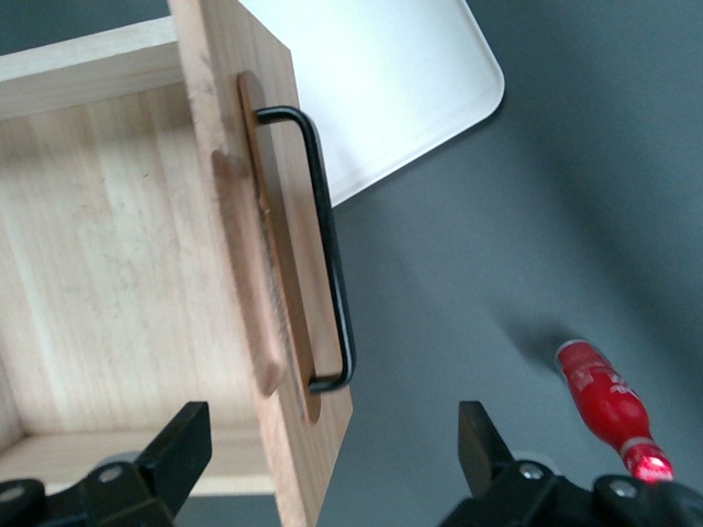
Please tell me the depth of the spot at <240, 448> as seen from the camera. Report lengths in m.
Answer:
Maybe 0.305 m.
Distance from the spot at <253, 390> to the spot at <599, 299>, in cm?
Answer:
~40.6 cm
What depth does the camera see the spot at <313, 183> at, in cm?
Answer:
23.2 cm from the camera.
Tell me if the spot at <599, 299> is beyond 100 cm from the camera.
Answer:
No.
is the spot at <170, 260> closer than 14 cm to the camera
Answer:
No.
